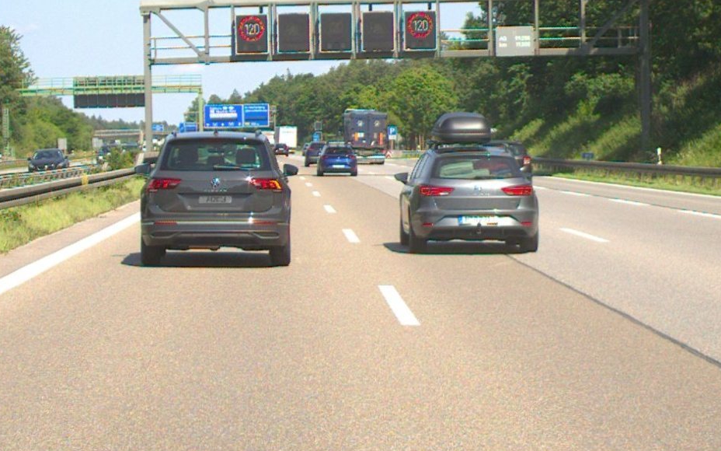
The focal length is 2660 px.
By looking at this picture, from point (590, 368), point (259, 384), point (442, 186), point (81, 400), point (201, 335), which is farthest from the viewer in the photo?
point (442, 186)

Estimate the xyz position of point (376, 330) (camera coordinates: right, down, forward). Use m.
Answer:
(0.13, 0.83, 21.25)

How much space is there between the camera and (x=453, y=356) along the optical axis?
1896 cm

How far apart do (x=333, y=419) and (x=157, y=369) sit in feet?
10.5

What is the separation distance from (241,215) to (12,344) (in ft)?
33.4

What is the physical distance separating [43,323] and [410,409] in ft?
23.9

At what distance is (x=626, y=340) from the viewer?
20399mm

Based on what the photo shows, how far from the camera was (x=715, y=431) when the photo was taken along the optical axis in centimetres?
1412

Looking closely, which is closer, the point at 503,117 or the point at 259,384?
the point at 259,384

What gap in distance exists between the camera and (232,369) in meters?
17.7

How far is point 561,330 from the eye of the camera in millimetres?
21235

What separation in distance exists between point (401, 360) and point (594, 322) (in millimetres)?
4056

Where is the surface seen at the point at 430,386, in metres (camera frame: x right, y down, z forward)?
(0.43, 0.99, 16.56)

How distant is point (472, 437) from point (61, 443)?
2129mm

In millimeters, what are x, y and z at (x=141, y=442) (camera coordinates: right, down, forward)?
(-1106, 1088, 13438)

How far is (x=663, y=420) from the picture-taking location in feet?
47.8

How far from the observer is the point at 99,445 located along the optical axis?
43.9ft

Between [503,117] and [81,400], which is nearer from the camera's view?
[81,400]

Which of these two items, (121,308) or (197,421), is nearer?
(197,421)

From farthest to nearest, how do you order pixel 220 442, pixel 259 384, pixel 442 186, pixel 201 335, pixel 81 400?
1. pixel 442 186
2. pixel 201 335
3. pixel 259 384
4. pixel 81 400
5. pixel 220 442

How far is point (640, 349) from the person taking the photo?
760 inches

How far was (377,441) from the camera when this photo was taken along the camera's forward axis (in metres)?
13.6

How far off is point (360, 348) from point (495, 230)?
14527 mm
